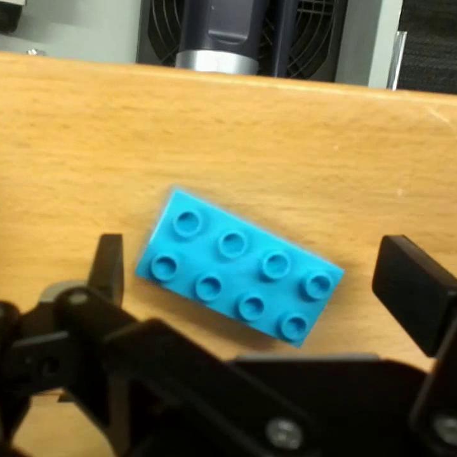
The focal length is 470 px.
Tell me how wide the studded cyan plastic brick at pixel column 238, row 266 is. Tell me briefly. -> It's about 1.3 inches across.
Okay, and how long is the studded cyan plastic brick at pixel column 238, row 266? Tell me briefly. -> around 2.6 inches
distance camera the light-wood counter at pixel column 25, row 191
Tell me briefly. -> Maybe 6.5 inches.
